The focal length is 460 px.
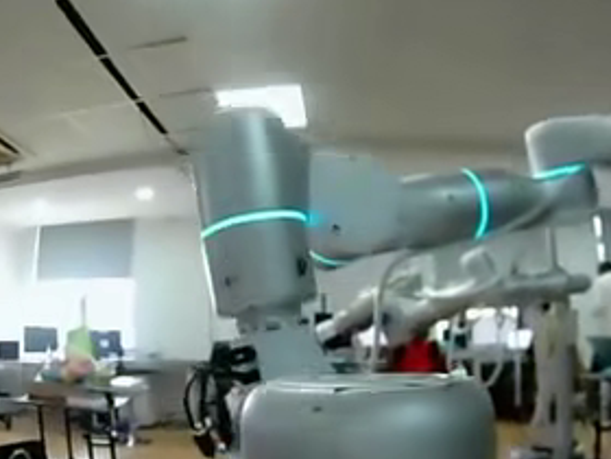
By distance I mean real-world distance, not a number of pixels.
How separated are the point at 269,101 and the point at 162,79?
2.566 ft

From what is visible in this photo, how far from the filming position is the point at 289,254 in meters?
0.394

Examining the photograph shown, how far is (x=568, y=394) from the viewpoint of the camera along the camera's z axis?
1.833 m

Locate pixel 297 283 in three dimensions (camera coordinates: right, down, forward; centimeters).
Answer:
(-0.7, 4.5, 39.2)

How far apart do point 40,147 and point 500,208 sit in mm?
4114

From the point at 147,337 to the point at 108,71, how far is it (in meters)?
2.899

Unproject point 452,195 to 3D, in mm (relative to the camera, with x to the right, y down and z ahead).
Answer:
(182, -44, 557)

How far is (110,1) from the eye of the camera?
206.1cm

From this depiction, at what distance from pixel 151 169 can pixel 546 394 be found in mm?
3616

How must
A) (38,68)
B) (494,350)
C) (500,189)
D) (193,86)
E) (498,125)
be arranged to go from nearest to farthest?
1. (500,189)
2. (38,68)
3. (193,86)
4. (498,125)
5. (494,350)

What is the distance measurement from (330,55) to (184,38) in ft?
2.939

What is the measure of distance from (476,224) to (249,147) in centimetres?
32.4

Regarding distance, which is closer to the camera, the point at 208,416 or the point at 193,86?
the point at 208,416

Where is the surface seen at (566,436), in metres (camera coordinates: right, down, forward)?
(1.216, 0.975, 1.778)

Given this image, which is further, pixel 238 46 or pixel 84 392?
pixel 238 46

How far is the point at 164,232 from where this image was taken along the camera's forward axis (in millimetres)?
4856

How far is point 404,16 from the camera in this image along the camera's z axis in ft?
7.585

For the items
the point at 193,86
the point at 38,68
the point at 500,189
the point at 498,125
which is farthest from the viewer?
the point at 498,125

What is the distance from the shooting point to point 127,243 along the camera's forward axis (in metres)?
4.834

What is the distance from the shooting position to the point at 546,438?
1.842m

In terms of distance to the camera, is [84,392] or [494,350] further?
[494,350]

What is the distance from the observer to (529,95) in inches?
118.05

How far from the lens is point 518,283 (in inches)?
69.86
